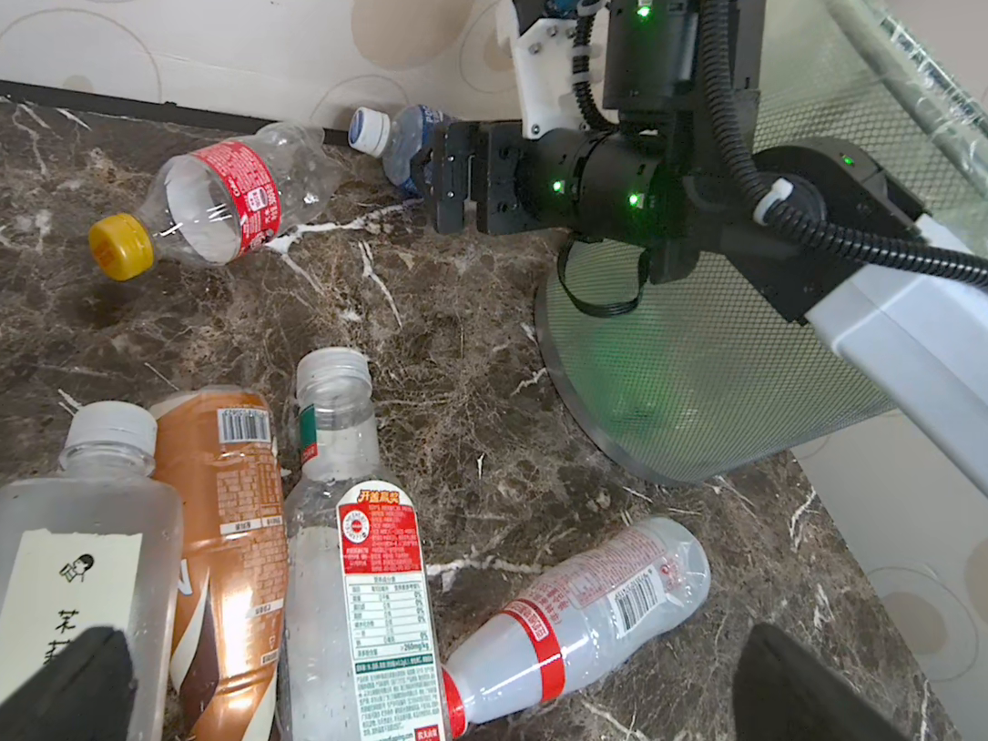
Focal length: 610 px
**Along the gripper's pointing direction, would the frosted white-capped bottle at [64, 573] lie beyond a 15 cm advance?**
no

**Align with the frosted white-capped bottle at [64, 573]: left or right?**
left

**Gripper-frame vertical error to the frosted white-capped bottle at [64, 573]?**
down: 5.6 cm

